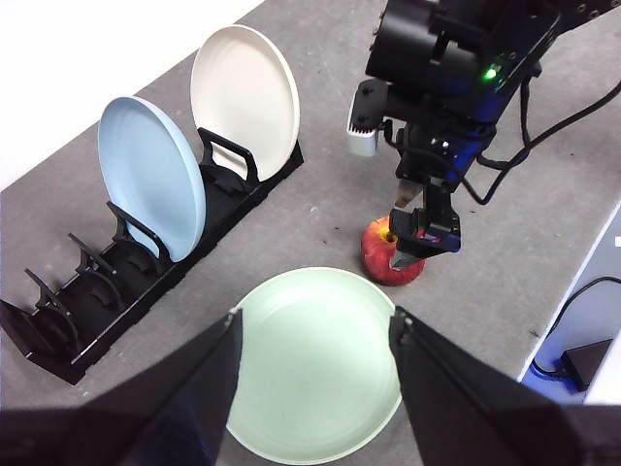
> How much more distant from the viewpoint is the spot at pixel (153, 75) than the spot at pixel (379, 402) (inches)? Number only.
17
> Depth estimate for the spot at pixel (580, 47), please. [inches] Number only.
27
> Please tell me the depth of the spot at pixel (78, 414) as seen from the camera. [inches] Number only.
2
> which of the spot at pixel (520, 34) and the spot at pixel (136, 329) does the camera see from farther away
spot at pixel (136, 329)
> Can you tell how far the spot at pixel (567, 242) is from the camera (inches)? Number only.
19
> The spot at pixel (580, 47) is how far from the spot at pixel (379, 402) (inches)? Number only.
25
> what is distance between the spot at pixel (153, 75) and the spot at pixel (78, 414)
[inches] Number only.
36
